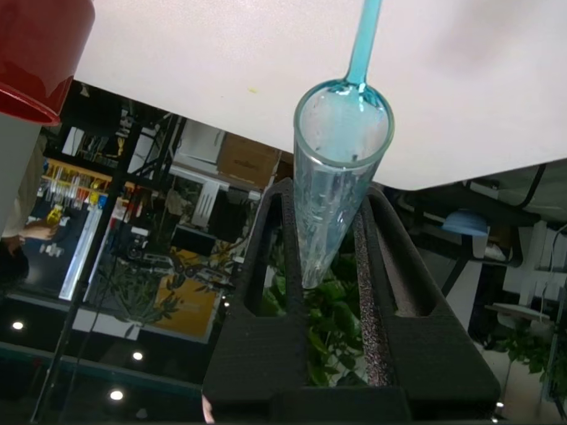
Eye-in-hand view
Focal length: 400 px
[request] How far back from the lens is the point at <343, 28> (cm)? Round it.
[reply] Around 21 cm
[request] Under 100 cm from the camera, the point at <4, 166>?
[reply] Yes
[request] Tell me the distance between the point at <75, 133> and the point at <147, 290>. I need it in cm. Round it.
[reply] Around 165 cm
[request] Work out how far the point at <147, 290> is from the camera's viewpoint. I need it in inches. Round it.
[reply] Around 133 in
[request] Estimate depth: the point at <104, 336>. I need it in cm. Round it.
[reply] Around 359 cm
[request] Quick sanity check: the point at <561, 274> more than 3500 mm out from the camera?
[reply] No
